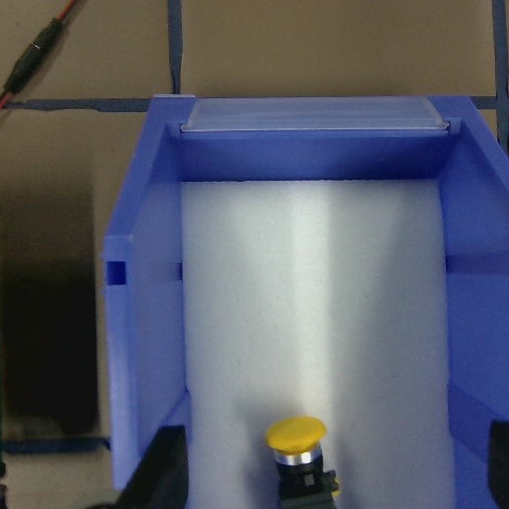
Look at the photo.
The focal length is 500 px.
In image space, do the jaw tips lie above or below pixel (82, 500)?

The jaw tips appear above pixel (82, 500) in the image.

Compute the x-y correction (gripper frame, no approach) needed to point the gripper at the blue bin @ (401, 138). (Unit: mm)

Move the gripper 50 mm to the right and 113 mm up.

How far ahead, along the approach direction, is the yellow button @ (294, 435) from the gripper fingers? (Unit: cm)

13.8 cm or so.

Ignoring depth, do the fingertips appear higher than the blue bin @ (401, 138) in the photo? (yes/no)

No.

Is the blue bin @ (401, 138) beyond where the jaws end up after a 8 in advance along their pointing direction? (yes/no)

No.

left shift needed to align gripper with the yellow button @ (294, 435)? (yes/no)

Yes.

